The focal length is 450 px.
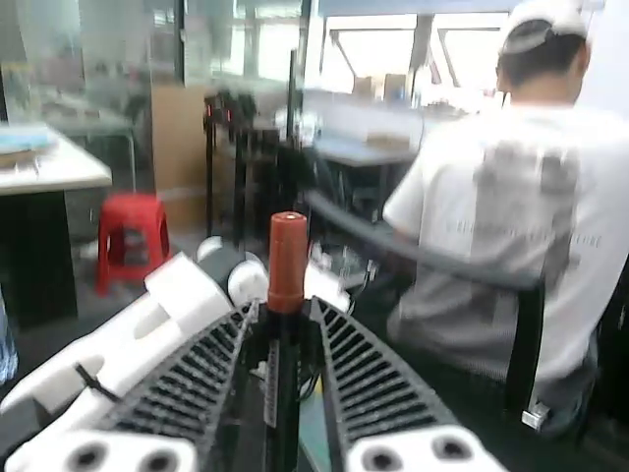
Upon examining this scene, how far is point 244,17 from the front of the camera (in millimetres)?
2941

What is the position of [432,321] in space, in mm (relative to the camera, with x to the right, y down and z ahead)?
(246, 179, 887)

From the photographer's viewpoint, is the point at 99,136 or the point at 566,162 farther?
the point at 99,136

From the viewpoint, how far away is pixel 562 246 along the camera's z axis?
74.2 cm

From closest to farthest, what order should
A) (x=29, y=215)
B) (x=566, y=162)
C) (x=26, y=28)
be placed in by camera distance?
(x=566, y=162) < (x=29, y=215) < (x=26, y=28)

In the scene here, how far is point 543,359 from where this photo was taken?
32.20 inches

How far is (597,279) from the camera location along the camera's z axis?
74.9 centimetres

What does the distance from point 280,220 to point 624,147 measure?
0.761m

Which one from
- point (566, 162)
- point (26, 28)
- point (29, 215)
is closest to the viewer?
point (566, 162)

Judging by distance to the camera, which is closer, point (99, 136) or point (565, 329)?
point (565, 329)

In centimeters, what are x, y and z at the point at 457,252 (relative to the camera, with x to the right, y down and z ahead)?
(27.3, 3.9, 82.3)

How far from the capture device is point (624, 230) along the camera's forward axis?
28.45 inches

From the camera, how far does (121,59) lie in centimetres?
255.4

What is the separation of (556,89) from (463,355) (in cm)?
51.4

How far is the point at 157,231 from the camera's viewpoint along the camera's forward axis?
6.999 ft

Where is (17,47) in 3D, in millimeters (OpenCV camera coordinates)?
(-1534, -965, 2348)

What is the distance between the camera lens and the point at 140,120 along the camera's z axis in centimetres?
267.3

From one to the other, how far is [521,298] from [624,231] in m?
0.191

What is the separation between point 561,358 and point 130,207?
186.1cm

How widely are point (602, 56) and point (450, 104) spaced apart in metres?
0.819

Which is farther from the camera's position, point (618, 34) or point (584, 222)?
point (618, 34)

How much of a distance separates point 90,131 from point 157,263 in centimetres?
99.4

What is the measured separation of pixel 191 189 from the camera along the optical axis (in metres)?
2.761
